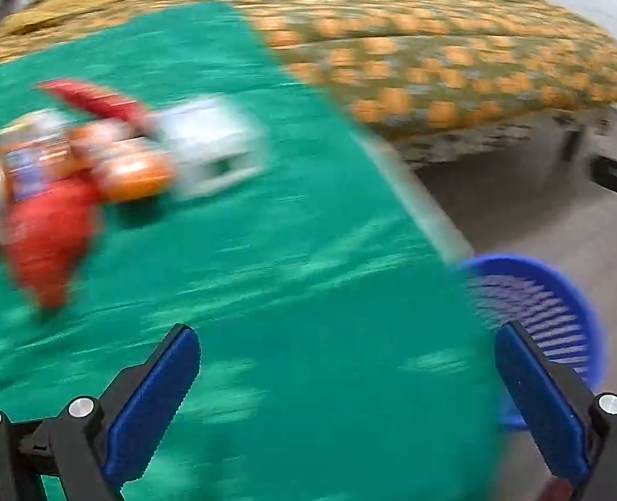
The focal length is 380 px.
checking depth order, the green cloth located at (240,307) or the blue basket located at (563,301) nearer the camera?
Answer:
the green cloth
What is the direct line distance between the blue basket located at (563,301) and the green cloth located at (240,307)?
Answer:
48.4 cm
How far back from the lens is the orange-spotted cover located at (441,64)?
Answer:
53.5 cm
Which is at less depth: pixel (402,324) or pixel (265,227)?
Answer:
pixel (402,324)
Who is nearer to the camera, pixel (159,59) or pixel (222,176)?
Answer:
pixel (222,176)
Roughly how far is the orange-spotted cover located at (441,64) from pixel (159,59) in the actual scene?
Answer:
43.9 cm
I'd like the distance from the camera to pixel (446,184).
Answer:
95.4 cm
i need the depth for pixel (279,17)
Answer:
51.1 cm
